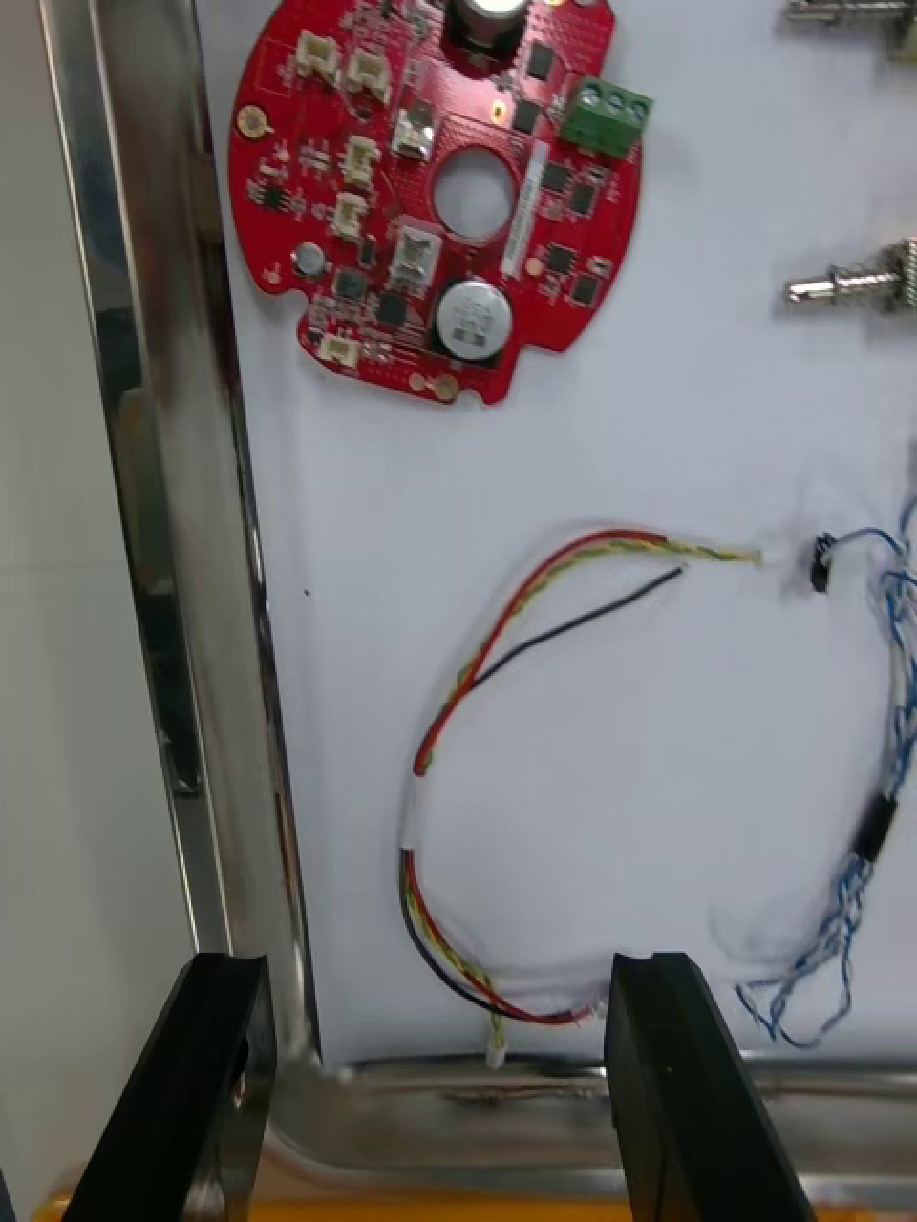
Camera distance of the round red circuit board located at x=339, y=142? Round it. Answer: Roughly 6 in.
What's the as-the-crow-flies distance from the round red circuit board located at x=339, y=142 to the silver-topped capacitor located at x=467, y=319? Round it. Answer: Roughly 2 in.
